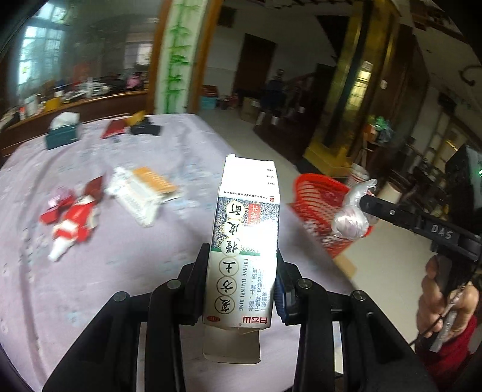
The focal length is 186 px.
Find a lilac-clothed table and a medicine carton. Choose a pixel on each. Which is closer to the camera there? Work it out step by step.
Lilac-clothed table: pixel (90, 271), depth ~ 17.4 cm
Medicine carton: pixel (246, 229), depth ~ 9.3 cm
Depths: 9.3 < 17.4
Closer to the camera: medicine carton
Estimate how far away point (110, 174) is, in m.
0.331
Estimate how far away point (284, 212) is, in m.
0.341
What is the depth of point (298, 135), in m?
2.632
